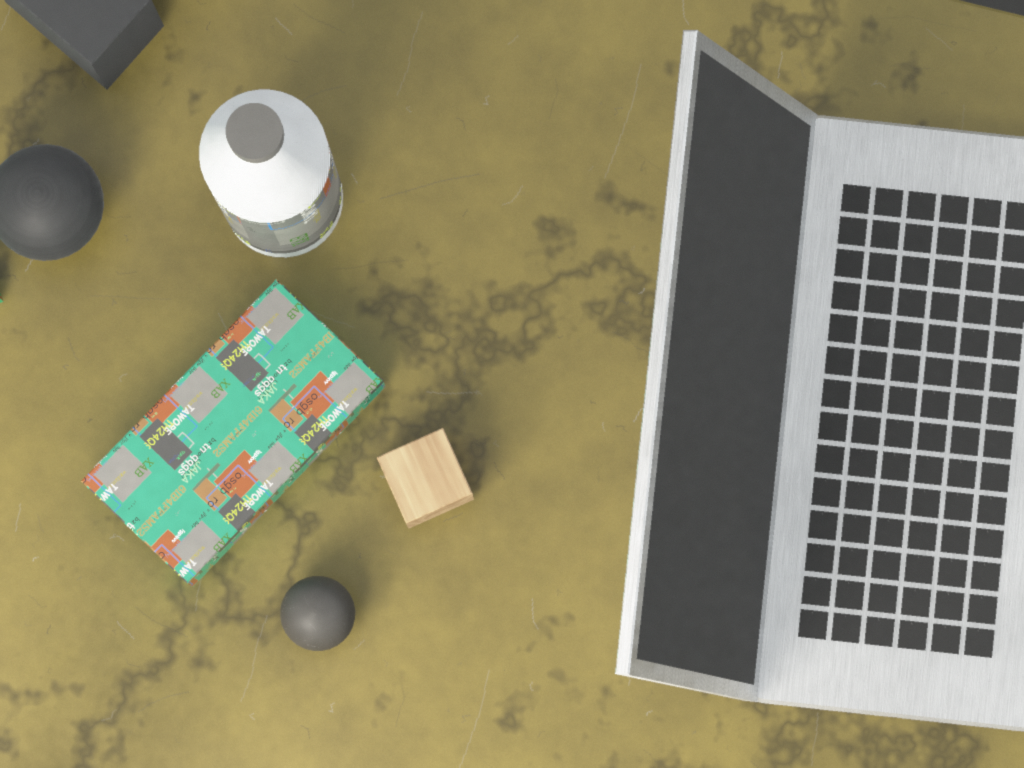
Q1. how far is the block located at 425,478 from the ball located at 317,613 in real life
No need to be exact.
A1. 0.1 metres

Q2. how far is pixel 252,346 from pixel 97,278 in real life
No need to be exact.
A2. 0.1 metres

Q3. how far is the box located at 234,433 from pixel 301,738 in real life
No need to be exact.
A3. 0.2 metres

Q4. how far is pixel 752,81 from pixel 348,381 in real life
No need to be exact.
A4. 0.3 metres

